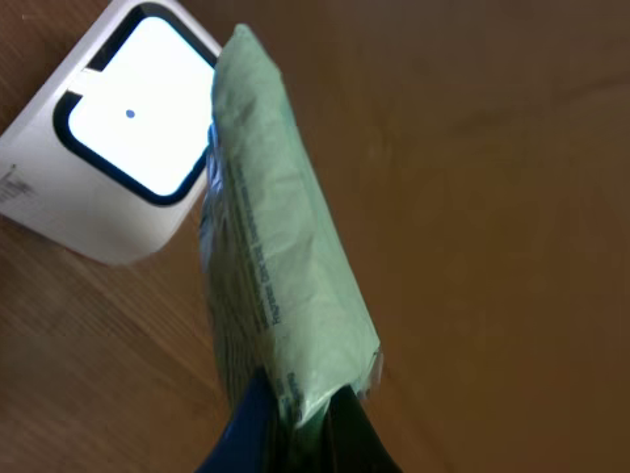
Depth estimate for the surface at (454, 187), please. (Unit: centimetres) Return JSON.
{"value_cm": 29.5}

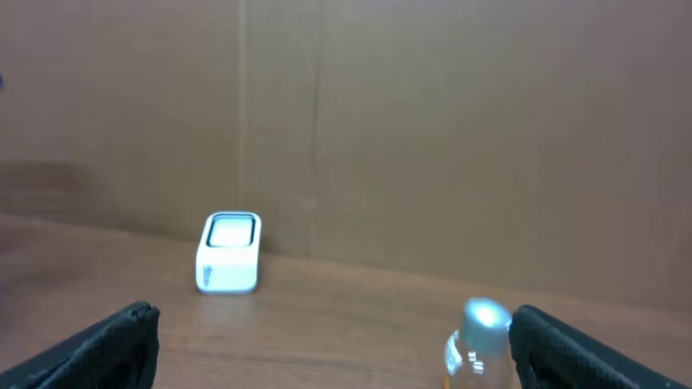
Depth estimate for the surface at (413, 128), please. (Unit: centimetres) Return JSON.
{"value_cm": 58.0}

